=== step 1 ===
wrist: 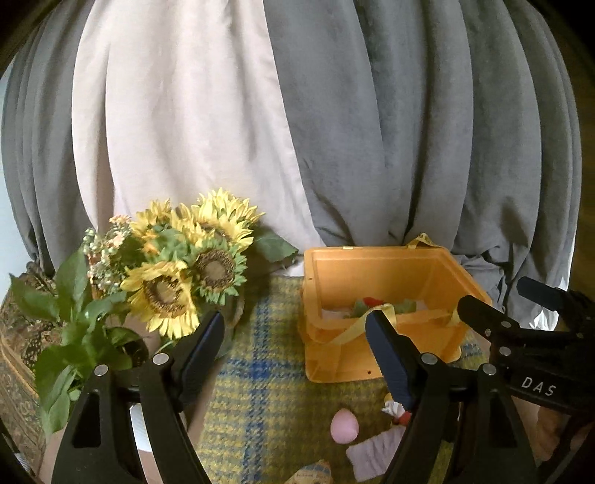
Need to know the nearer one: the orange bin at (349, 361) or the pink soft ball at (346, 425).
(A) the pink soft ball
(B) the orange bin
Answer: A
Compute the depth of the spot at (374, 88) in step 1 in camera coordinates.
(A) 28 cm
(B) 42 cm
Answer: A
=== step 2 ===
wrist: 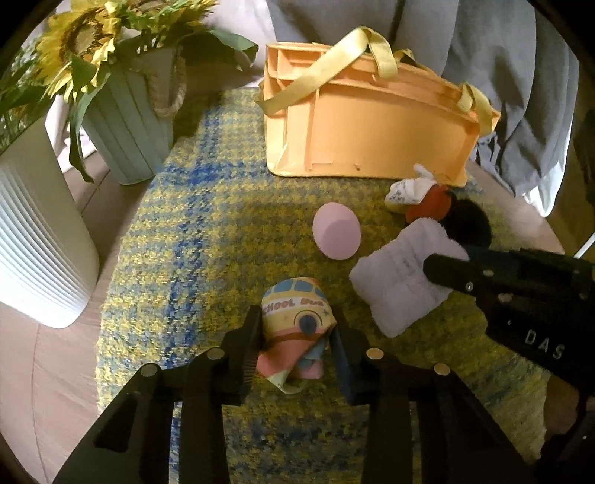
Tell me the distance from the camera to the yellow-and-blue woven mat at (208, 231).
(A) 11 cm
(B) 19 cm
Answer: B
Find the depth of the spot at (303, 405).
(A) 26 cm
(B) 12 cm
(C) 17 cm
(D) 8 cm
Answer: B
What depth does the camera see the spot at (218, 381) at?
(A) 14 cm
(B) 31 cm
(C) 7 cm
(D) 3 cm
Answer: C
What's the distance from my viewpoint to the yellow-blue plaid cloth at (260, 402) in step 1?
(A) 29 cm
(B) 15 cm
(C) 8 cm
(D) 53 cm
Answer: A
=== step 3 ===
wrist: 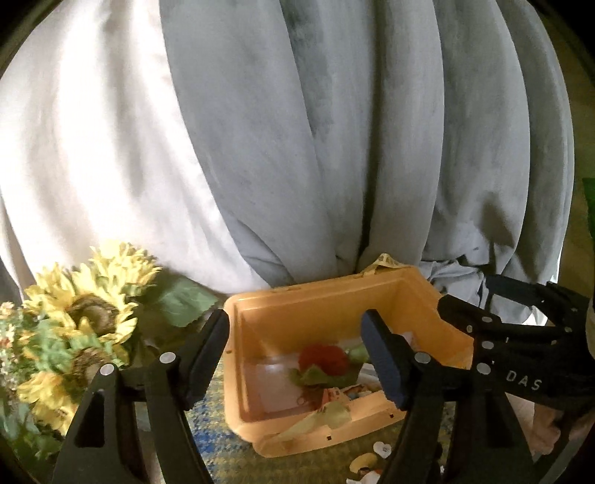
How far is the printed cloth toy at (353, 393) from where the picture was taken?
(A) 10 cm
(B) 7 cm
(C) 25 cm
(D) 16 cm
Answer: C
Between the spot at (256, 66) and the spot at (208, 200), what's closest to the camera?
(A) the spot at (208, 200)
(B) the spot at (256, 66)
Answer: B
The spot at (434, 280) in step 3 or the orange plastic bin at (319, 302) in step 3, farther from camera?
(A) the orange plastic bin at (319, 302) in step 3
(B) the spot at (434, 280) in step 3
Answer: B
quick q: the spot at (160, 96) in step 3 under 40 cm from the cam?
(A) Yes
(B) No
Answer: A
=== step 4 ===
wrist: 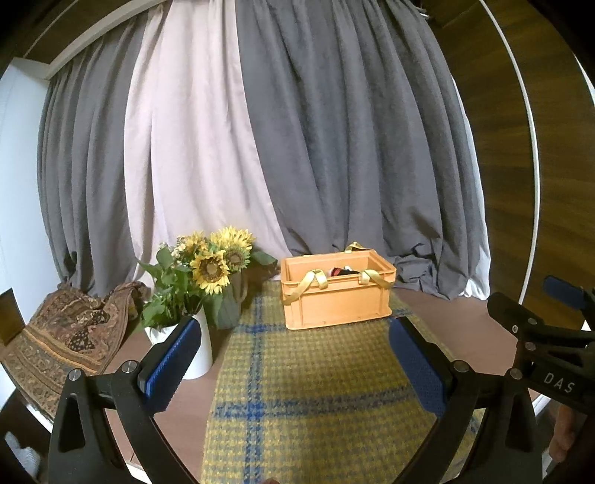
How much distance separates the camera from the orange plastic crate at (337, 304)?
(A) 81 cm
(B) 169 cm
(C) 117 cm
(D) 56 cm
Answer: D
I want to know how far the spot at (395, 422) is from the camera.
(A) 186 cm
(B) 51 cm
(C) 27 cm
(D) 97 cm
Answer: C
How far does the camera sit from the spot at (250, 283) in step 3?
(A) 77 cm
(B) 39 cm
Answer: B
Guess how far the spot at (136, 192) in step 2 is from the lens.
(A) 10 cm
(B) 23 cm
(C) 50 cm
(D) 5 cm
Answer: B
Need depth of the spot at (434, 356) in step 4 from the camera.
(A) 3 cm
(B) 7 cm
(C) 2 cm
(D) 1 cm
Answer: B
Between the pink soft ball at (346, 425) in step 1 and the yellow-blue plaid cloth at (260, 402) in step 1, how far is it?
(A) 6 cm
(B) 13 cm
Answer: B
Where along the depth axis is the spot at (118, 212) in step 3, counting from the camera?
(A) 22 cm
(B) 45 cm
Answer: A
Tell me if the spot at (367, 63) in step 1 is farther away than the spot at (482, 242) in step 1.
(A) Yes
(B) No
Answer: B
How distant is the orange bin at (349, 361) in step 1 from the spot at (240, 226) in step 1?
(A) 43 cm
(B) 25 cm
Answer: B
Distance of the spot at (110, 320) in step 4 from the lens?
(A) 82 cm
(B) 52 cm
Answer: B
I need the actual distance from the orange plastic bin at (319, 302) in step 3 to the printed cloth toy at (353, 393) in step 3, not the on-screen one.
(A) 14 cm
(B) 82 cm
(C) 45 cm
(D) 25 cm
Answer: A
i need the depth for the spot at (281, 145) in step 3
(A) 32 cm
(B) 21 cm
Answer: B
